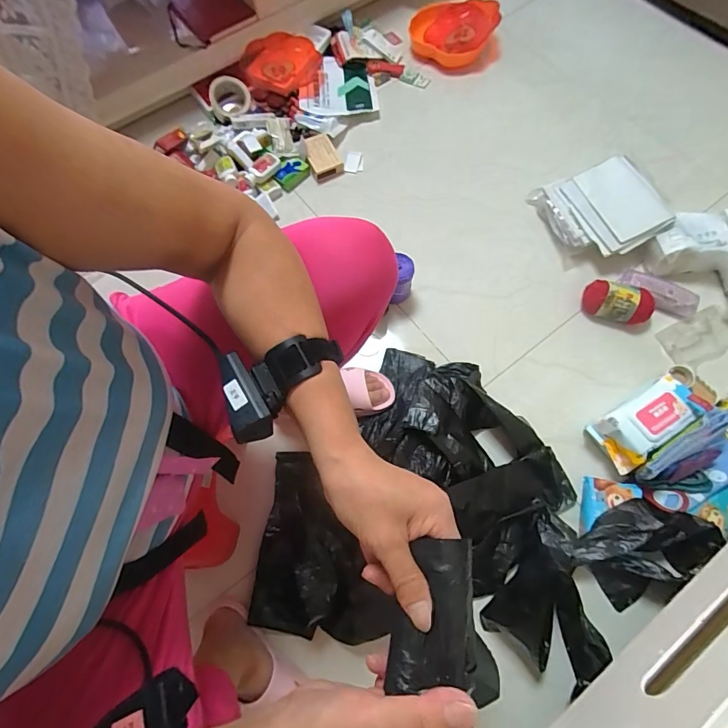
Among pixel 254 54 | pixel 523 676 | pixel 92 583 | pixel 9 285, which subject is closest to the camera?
pixel 9 285

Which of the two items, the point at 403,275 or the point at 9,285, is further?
the point at 403,275

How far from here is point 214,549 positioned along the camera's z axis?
73.2 centimetres

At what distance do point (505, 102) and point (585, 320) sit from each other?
695 mm

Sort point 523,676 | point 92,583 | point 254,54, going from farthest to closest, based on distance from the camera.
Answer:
point 254,54, point 523,676, point 92,583

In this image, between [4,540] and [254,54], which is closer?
[4,540]

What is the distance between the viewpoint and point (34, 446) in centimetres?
24.2

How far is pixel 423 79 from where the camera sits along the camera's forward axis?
1135 mm

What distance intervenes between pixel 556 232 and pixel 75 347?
36.71 inches

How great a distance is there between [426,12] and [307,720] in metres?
1.58

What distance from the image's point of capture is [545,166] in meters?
1.01

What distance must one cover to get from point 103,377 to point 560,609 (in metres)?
0.73

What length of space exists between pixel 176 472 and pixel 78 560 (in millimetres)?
124

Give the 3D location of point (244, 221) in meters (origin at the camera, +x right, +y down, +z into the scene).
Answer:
(-0.093, -0.111, 0.318)

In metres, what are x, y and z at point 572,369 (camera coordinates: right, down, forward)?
(0.422, 0.011, 0.824)

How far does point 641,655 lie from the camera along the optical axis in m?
0.56

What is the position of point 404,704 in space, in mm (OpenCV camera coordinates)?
(22, 188, 225)

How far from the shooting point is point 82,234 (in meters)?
0.23

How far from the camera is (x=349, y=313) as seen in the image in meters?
0.37

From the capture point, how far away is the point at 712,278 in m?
0.88

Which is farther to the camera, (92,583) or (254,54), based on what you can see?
(254,54)

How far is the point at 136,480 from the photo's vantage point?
12.29 inches

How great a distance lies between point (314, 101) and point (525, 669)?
4.335ft
